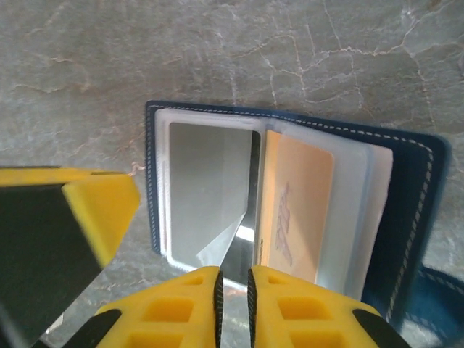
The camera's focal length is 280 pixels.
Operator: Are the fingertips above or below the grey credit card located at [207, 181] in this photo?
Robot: below
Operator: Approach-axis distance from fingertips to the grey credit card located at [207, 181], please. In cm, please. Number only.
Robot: 7.2
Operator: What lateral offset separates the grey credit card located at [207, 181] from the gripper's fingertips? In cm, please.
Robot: left 1.6
